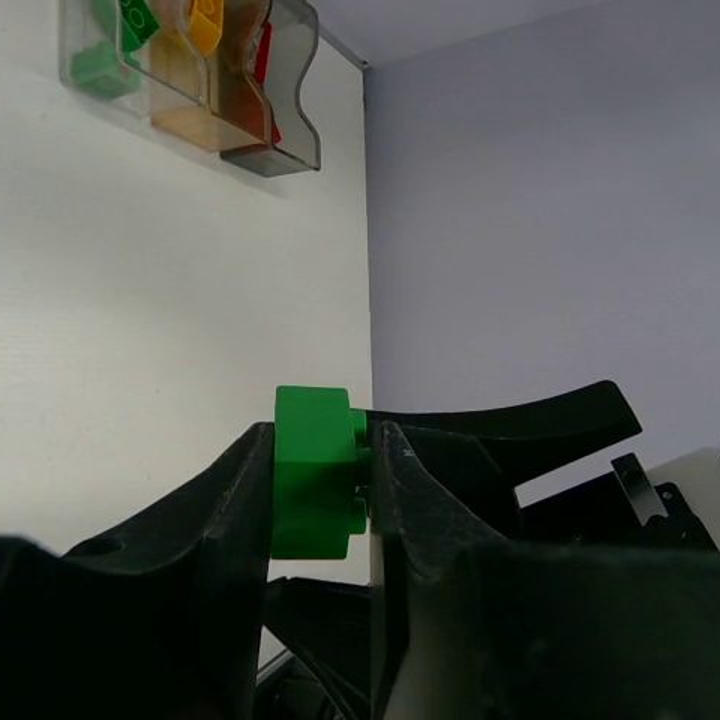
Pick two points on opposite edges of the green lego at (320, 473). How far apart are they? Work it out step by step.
Real span ≈ 4.2 cm
Endpoints: (319, 558), (322, 388)
Span in the image = √((322 − 319)² + (558 − 388)²) = 170 px
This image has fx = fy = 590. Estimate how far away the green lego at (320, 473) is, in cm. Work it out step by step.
Distance from the camera = focal length × real span ÷ span in the image = 590 × 4.2 ÷ 170 = 14.6 cm
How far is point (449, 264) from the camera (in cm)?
80.2
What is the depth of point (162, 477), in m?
0.469
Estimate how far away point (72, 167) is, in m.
0.401
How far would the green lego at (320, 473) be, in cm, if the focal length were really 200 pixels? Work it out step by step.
Distance from the camera = focal length × real span ÷ span in the image = 200 × 4.2 ÷ 170 = 4.9 cm
